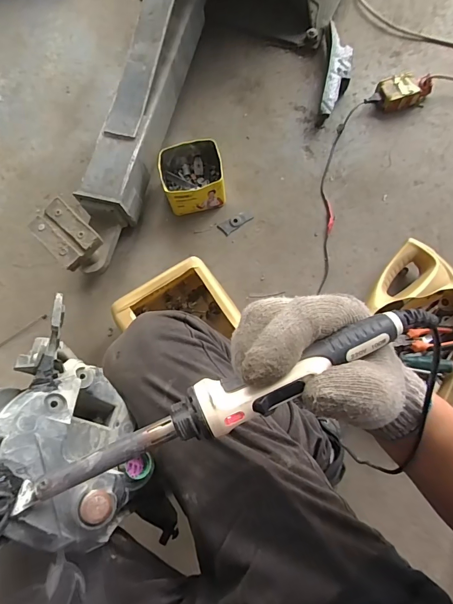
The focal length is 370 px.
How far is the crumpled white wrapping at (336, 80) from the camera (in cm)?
91.4
